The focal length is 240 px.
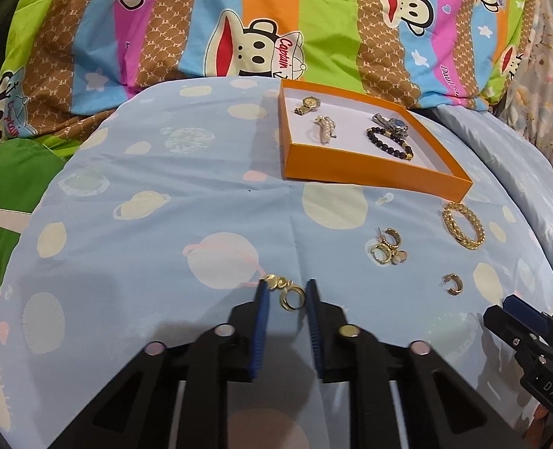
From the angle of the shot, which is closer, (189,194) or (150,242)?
(150,242)

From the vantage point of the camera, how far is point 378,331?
0.388ft

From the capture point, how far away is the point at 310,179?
19.0 centimetres

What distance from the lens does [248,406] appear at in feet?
0.288

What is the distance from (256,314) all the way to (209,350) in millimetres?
28

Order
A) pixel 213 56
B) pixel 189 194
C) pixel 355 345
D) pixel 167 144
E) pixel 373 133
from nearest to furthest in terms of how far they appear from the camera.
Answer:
1. pixel 355 345
2. pixel 189 194
3. pixel 167 144
4. pixel 373 133
5. pixel 213 56

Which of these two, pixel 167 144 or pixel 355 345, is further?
pixel 167 144

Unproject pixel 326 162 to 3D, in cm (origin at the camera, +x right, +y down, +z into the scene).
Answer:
(3.8, -4.9, 17.6)

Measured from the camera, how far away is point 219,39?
1.205 ft

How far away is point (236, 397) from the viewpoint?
0.294ft

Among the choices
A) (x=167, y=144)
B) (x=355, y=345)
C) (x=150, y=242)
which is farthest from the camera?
(x=167, y=144)

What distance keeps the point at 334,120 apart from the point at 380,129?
0.067 meters

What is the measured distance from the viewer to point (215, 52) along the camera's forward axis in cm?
38.0

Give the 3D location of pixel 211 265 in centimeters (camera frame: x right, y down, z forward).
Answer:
(-3.9, 2.4, 13.5)

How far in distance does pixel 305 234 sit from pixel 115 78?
56.5 cm

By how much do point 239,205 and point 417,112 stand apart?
53.7 cm

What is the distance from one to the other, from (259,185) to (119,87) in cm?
49.7

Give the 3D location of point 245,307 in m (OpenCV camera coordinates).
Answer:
(-0.014, 0.035, 0.096)

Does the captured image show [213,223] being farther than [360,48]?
No

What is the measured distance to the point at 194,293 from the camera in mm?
122

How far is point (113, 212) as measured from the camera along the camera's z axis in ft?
0.486

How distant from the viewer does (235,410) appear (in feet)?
0.279

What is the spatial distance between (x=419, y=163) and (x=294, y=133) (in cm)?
16.3
